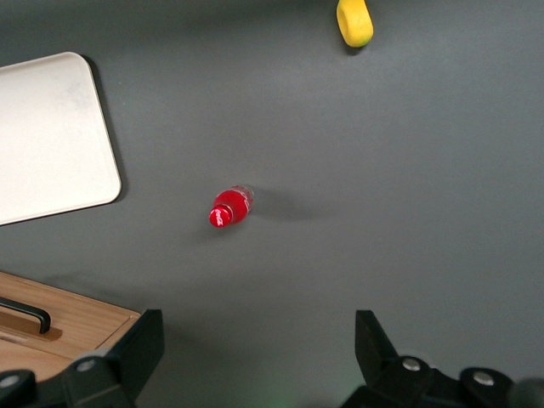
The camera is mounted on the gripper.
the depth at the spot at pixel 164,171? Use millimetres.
~591 mm
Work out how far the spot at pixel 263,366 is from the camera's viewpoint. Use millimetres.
~646 mm
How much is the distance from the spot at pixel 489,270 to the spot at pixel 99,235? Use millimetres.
~733 mm
